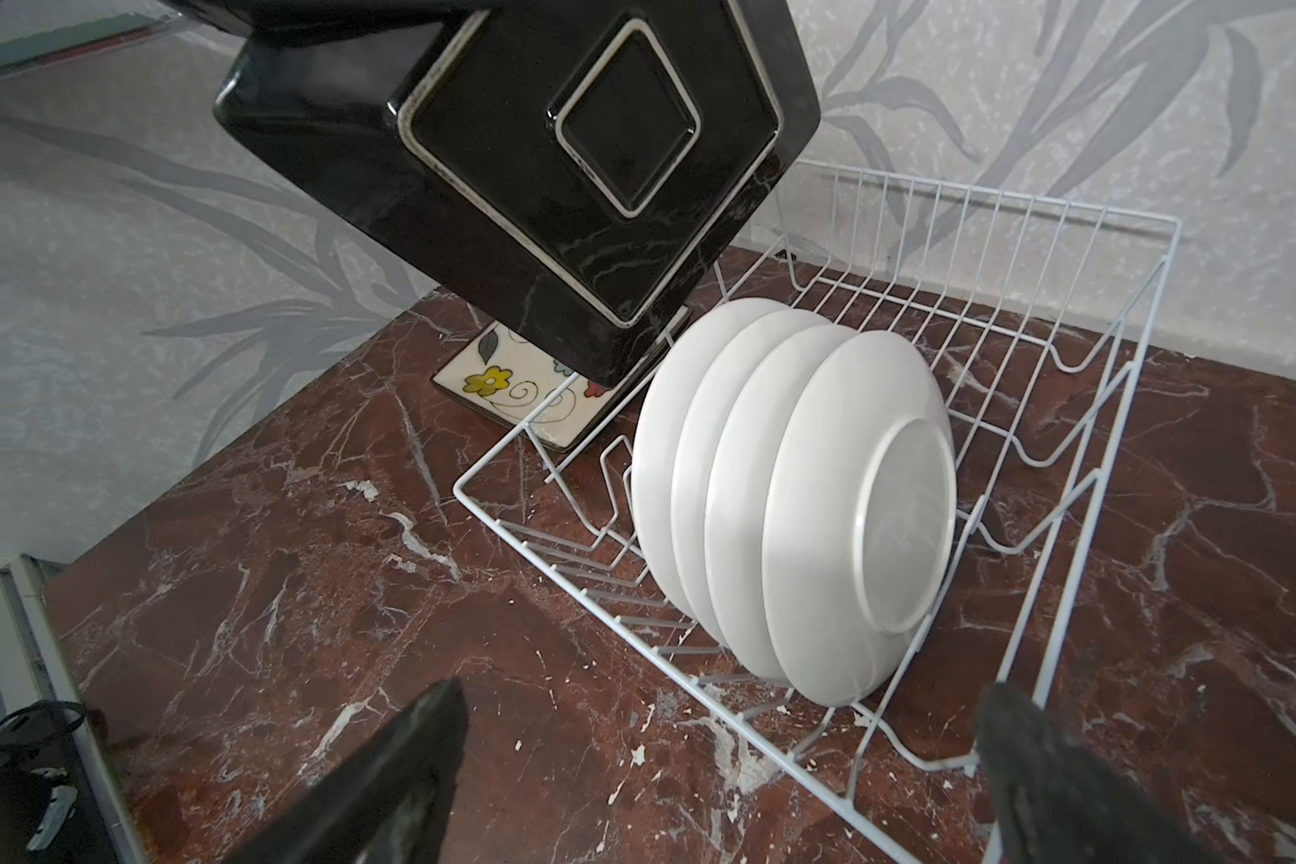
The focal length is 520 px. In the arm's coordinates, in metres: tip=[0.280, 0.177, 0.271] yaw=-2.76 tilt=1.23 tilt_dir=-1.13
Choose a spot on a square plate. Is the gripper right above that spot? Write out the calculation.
Square plate: pixel (588, 149)
Spot straight below the gripper: (787, 853)
Error right in the picture ≈ -0.048 m
Error up in the picture ≈ 0.207 m
Picture right, in the arm's axes = (cos(yaw), sin(yaw)) = (cos(-2.76), sin(-2.76)) = (-0.928, -0.372)
Picture up, in the arm's axes = (-sin(yaw), cos(yaw)) = (0.372, -0.928)
Move = error right × picture right + error up × picture up = -0.048 × (-0.928, -0.372) + 0.207 × (0.372, -0.928) = (0.122, -0.174) m
Target = tip + move = (0.280, 0.177) + (0.122, -0.174) = (0.402, 0.003) m
Length of the move = √(0.122² + (-0.174)²) = 0.213 m
Lined up (within 0.02 m)? 0.213 ≥ 0.02, so no
